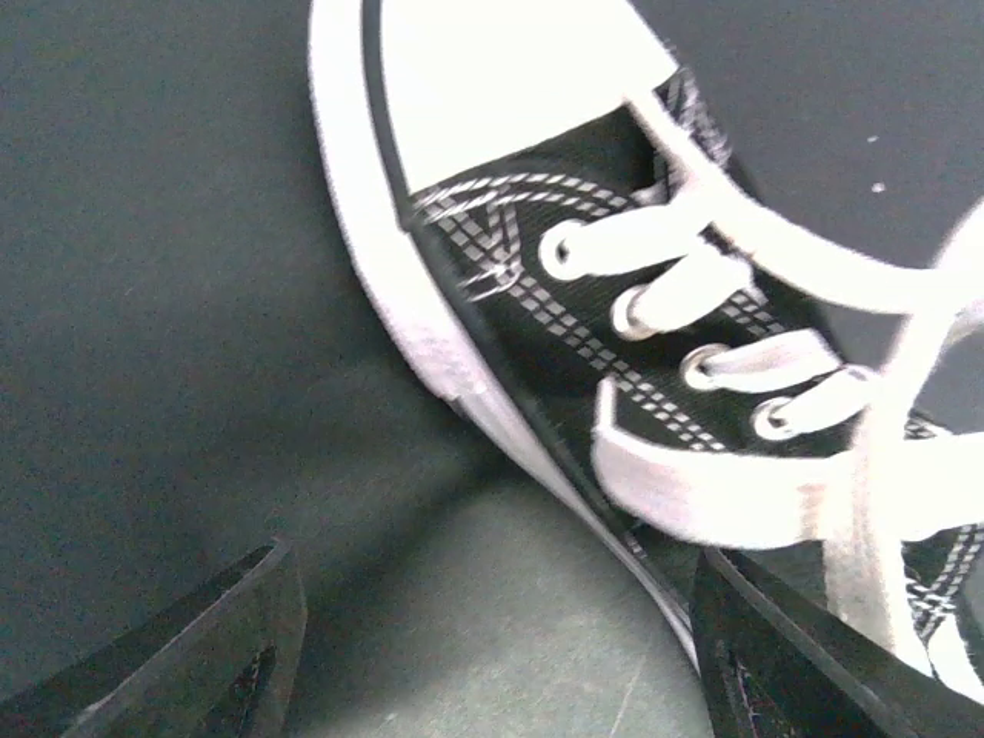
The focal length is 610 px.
Estimate the sideways and vertical offset of the shoe at (572, 260) from the gripper's line of sight. (in centimetres)
=> right 1.2 centimetres; up 4.5 centimetres
Suppose you drive the end effector forward by 6 centimetres. Would you still come up short of the shoe at (572, 260)? (Y/N)
=> N
